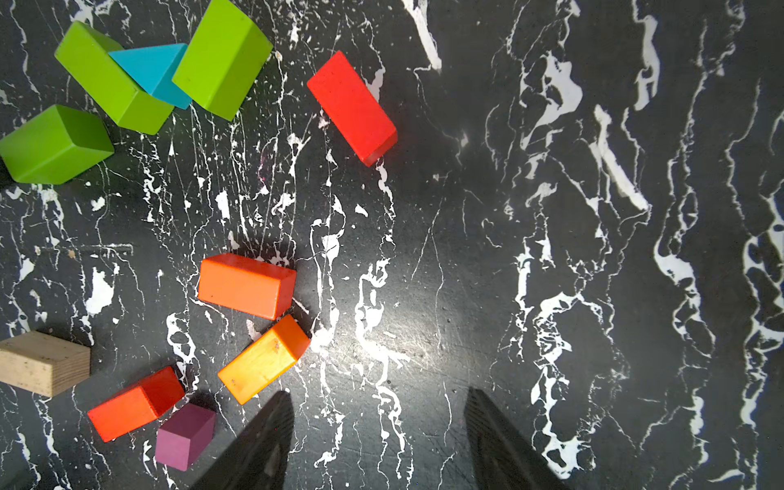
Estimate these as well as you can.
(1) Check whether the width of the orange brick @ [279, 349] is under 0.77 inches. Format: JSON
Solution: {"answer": false}
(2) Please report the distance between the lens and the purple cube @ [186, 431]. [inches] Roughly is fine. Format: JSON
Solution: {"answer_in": 9}
